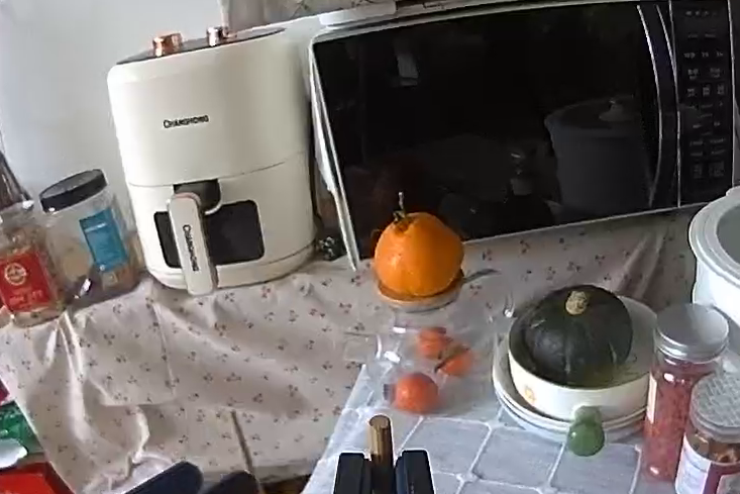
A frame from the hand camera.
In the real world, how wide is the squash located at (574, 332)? Approximately 10.2 cm.
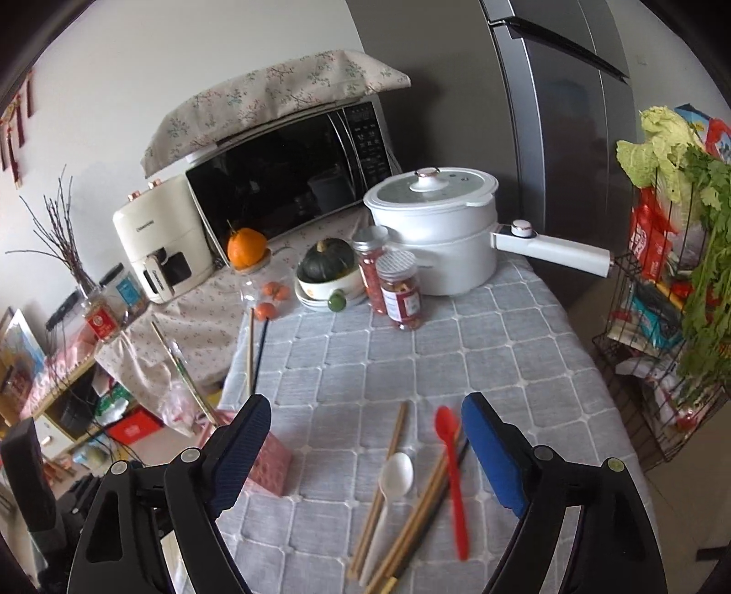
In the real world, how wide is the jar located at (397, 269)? Approximately 5.4 cm.
